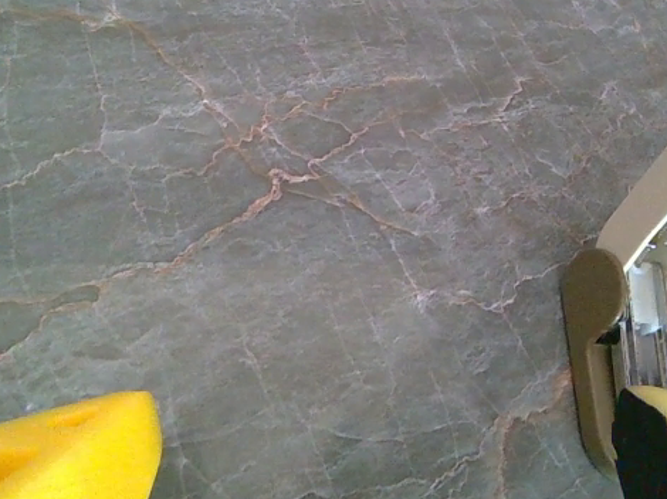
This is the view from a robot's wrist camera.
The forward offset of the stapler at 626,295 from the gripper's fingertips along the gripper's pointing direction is 64 mm.
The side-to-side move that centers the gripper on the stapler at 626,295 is 69 mm to the right.
